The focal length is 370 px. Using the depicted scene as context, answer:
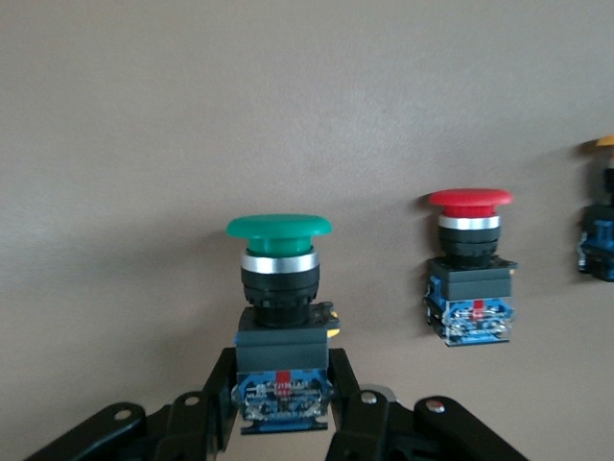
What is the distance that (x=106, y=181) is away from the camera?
0.192 meters

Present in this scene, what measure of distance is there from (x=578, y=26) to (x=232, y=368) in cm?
24.0

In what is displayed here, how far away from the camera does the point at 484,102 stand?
19.6cm

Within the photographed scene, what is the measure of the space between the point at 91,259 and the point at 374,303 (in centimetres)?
15.5

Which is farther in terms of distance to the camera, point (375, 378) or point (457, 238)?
point (375, 378)

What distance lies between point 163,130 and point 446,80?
0.150m

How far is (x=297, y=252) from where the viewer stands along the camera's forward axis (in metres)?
0.130

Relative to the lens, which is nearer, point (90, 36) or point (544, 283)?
point (90, 36)

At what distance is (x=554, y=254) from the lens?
208 mm

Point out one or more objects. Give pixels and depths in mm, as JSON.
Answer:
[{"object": "red button", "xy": [469, 248], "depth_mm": 179}, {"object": "green button", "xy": [279, 253], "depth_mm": 128}]

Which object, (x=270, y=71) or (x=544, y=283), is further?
(x=544, y=283)

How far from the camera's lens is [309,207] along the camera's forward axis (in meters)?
0.198

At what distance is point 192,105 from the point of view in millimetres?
189

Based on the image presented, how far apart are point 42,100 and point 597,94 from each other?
29.0 cm

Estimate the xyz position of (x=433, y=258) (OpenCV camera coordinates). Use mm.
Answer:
(67, 15, 201)

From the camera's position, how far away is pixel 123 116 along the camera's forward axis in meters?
0.188

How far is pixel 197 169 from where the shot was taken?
19.3cm

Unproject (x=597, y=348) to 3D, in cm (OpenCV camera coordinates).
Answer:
(16.9, 6.8, 21.6)
